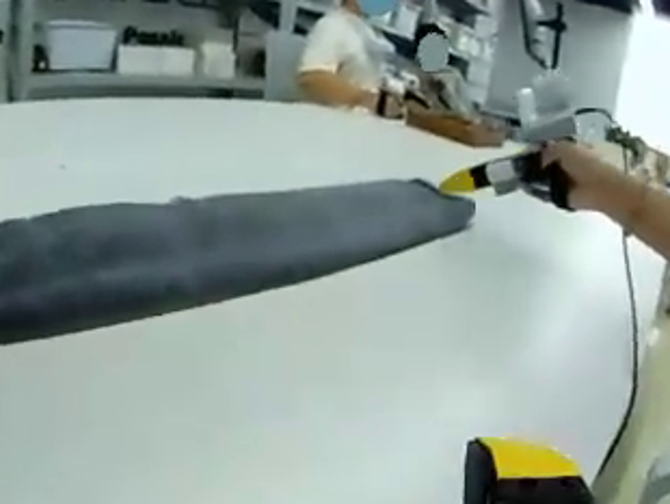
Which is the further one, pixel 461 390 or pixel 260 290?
pixel 260 290

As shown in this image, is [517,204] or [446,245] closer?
[446,245]

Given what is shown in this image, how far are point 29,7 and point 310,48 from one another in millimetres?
1264

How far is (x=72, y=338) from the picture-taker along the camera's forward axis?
0.230 m

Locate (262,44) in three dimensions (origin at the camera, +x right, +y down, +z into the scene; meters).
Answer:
(-0.467, -1.529, 3.119)

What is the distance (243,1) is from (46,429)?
3.307 meters

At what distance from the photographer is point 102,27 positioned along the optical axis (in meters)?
1.977

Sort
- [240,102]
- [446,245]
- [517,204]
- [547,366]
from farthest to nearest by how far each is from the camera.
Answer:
[240,102], [517,204], [446,245], [547,366]

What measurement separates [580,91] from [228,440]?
6251mm

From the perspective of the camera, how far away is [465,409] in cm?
26.1

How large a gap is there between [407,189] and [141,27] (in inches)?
103.29

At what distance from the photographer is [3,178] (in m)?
0.423

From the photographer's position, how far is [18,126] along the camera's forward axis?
25.83 inches

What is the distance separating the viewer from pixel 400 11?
10.675 ft

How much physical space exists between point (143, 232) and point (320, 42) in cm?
147.8

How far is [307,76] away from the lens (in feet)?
5.128

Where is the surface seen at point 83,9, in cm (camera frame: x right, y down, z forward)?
(-140.0, -146.9, 214.3)

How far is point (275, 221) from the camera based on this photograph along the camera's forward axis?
39.8 cm

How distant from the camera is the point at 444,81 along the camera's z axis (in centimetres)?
246.5

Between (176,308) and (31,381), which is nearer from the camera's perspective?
(31,381)

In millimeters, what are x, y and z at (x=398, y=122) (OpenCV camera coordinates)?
(238, -444, 1560)

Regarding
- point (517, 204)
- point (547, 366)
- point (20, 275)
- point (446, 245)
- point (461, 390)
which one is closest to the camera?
point (20, 275)

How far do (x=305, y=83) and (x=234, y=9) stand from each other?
1.796m
